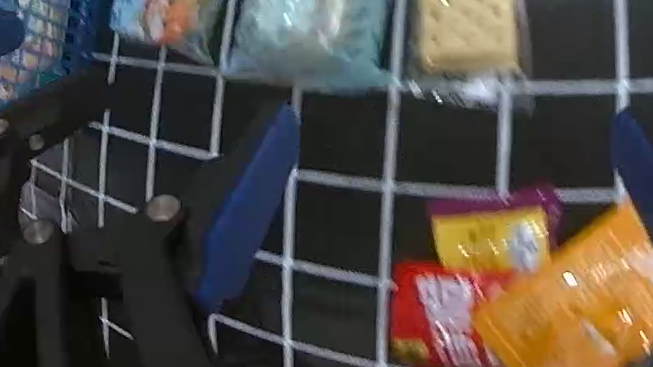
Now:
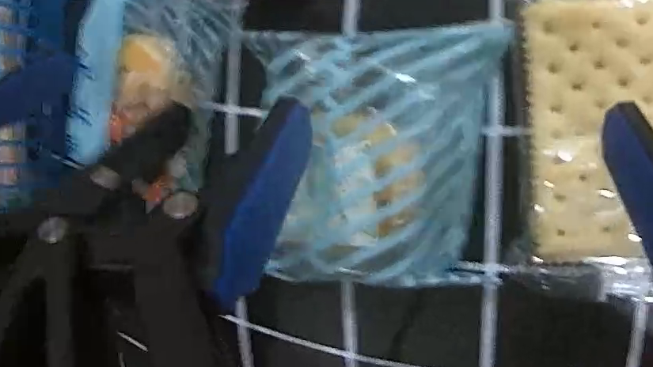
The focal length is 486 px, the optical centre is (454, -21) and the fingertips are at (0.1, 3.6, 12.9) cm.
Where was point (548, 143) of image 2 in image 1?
out of view
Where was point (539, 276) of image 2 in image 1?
[426, 87]
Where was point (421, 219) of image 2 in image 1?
[347, 26]
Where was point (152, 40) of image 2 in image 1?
out of view
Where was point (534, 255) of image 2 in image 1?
[421, 65]
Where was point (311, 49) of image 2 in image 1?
out of view
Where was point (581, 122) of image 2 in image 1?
out of view
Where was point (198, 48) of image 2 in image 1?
out of view
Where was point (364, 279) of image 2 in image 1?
[308, 81]
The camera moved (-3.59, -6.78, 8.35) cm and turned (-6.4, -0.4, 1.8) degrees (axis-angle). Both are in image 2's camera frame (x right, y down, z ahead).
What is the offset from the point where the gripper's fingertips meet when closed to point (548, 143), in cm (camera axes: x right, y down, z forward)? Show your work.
In image 1: out of view, so can't triangulate
Estimated depth ≈ 12.5 cm
Right of the camera ≈ 2.6 cm
Down from the camera ≈ 4.4 cm
Offset = (right, down, depth) - fingertips = (2.6, 4.4, 12.5) - (0.1, 3.6, 12.9) = (2.5, 0.8, -0.4) cm
Between the fingers? maybe
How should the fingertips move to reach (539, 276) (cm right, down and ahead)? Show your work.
In image 1: (426, 87)
Lens distortion: too large to triangulate
Estimated depth ≈ 13.0 cm
Right of the camera ≈ 2.7 cm
Down from the camera ≈ 9.3 cm
Offset = (right, down, depth) - fingertips = (2.7, 9.3, 13.0) - (0.1, 3.6, 12.9) = (2.6, 5.7, 0.1) cm
Between the fingers? no
